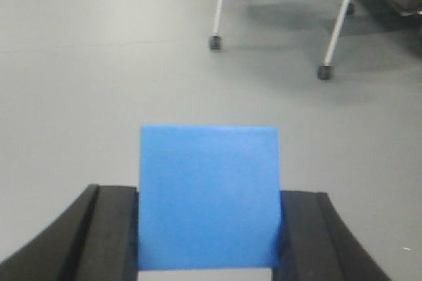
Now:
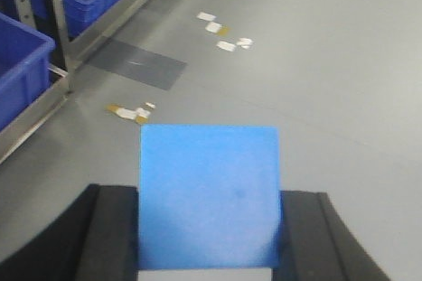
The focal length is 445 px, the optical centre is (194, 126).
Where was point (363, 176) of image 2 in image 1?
[222, 109]
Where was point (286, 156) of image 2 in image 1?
[153, 108]
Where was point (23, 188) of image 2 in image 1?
out of view
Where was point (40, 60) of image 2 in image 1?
out of view
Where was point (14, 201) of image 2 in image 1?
out of view
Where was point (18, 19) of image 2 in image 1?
out of view
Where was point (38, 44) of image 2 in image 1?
out of view
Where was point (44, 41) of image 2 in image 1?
out of view
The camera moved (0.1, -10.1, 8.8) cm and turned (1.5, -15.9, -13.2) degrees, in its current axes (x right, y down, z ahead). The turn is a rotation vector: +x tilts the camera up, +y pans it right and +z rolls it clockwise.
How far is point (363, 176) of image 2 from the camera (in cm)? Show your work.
In image 1: (222, 109)
Lens distortion: small
Corrected for the turn = (222, 109) rotated by (-1.5, 15.9, 13.2) degrees = (352, 142)
Disparity in y = 142 − 176 = -34 px
Pixels from centre = 142 − 126 = 16 px
Depth = (focal length × move down − pixels from centre × move ahead) ÷ disparity = (445 × (-10.1) − 16 × 8.8) ÷ (-34) = (-4494.5 − 140.8) ÷ (-34) = -4635.3 ÷ (-34) = 136.3 cm
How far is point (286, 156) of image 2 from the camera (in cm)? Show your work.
In image 1: (153, 108)
Lens distortion: small
Corrected for the turn = (153, 108) rotated by (-1.5, 15.9, 13.2) degrees = (280, 125)
Disparity in y = 125 − 156 = -31 px
Pixels from centre = 125 − 126 = -1 px
Depth = (focal length × move down − pixels from centre × move ahead) ÷ disparity = (445 × (-10.1) − (-1) × 8.8) ÷ (-31) = (-4494.5 − (-8.8)) ÷ (-31) = -4485.7 ÷ (-31) = 144.7 cm
